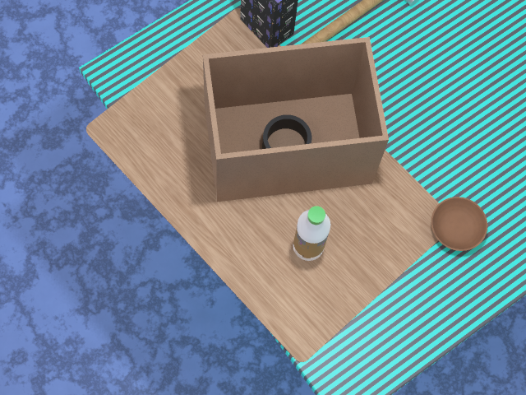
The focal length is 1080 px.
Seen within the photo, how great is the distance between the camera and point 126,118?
6.912 ft

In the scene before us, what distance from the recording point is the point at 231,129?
6.901 ft

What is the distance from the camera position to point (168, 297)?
9.122 ft

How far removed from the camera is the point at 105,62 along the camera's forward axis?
84.57 inches

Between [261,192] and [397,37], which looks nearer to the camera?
[261,192]

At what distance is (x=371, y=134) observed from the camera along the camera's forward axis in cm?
197.4

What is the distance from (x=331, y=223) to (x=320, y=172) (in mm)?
120

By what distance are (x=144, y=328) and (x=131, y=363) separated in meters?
0.093

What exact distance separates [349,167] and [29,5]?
142.9cm

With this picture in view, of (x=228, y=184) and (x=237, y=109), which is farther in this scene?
(x=237, y=109)

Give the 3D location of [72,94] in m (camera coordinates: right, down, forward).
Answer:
(-0.520, -0.282, 2.960)

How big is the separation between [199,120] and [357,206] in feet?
1.145

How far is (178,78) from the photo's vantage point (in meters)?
2.139

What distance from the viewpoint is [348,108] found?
83.76 inches

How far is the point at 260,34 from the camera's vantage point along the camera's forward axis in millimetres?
2150

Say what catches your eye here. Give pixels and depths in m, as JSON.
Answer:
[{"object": "bowl", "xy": [459, 223], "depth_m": 2.055}]

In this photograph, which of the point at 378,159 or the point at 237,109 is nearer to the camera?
the point at 378,159

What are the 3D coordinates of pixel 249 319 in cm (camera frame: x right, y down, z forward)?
(-3.5, 31.2, 276.9)
